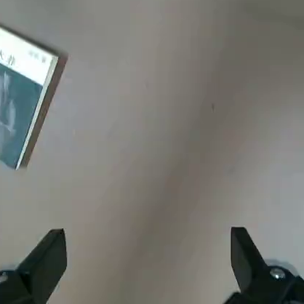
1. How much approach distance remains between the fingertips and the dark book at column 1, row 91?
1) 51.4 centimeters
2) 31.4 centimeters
2)
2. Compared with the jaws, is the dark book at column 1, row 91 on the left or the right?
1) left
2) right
1)
